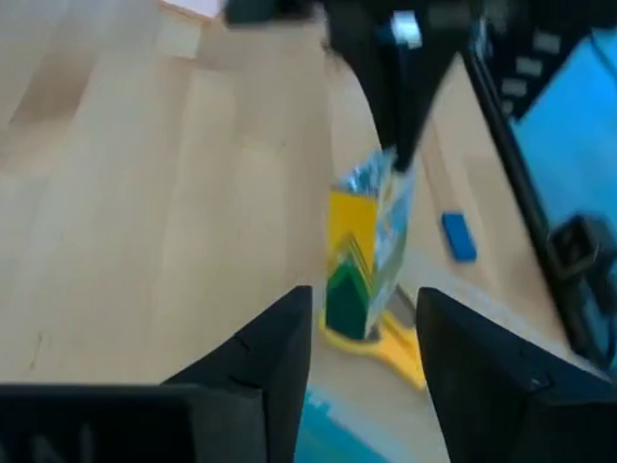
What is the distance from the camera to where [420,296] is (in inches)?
3.96

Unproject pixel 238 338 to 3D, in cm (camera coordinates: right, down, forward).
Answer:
(-1.2, 1.9, 7.5)

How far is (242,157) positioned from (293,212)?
7.5 cm

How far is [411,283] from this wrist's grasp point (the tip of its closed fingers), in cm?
24.5

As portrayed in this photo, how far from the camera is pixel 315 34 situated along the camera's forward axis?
51.4cm

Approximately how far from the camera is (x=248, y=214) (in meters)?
0.355

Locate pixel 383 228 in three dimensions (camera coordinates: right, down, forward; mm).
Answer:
(43, -2, 233)

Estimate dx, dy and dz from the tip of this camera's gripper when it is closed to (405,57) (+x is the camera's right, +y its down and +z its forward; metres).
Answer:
(0.031, -0.103, 0.086)

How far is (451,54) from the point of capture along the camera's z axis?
18.9cm

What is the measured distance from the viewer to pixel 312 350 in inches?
11.80

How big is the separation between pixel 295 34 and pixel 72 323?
1.315 ft

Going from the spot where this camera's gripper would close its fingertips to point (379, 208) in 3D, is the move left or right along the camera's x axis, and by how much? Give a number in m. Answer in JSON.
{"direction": "right", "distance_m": 0.022}

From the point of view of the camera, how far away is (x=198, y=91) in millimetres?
425

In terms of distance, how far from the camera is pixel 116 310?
294 millimetres

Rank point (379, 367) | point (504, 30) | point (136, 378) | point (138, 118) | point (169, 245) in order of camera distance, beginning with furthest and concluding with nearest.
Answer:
point (504, 30), point (138, 118), point (169, 245), point (379, 367), point (136, 378)

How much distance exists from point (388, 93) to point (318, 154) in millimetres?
193

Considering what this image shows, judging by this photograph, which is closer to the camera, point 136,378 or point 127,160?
point 136,378

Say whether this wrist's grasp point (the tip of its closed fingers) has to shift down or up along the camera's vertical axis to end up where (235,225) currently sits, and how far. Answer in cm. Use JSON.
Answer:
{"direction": "up", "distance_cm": 2.5}

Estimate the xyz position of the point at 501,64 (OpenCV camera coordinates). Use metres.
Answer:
(0.320, -0.275, 0.672)

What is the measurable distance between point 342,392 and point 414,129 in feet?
0.598

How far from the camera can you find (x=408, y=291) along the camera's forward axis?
338mm

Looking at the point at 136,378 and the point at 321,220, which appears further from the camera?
the point at 321,220

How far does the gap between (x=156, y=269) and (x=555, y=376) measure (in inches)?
11.66

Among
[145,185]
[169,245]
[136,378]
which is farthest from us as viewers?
[145,185]

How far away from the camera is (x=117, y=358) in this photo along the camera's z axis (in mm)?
277

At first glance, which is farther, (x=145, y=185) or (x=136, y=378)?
(x=145, y=185)

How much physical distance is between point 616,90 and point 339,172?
2.448m
